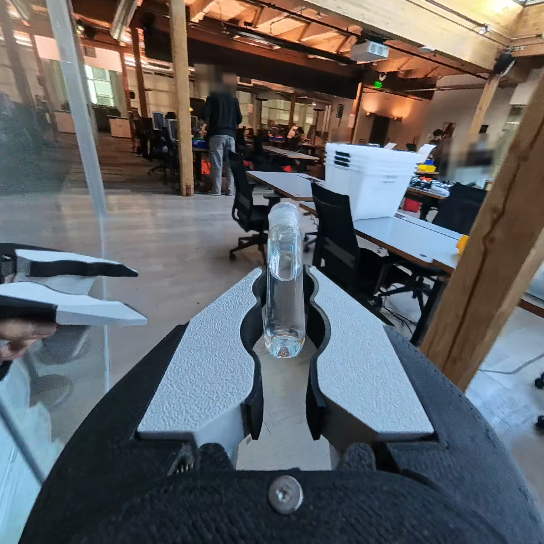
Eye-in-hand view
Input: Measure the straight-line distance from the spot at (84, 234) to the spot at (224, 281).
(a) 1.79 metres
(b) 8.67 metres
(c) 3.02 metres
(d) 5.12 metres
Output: a
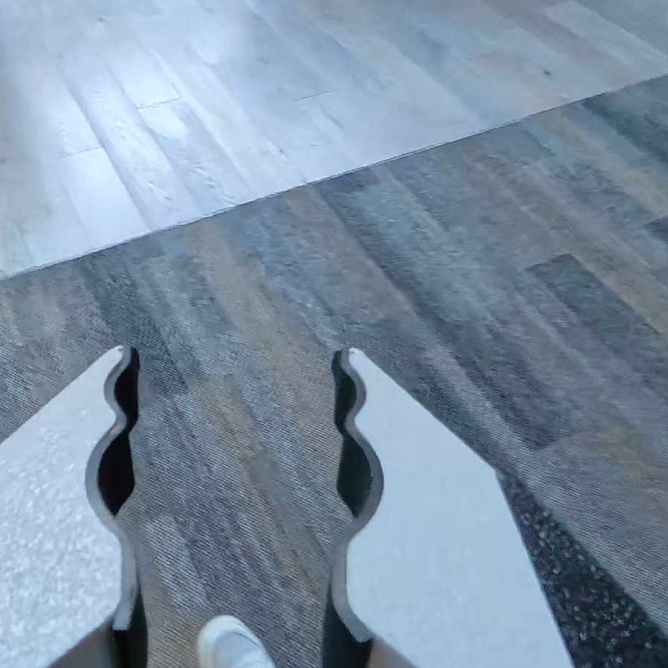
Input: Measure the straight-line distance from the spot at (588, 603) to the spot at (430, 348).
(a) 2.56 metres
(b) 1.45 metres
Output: b
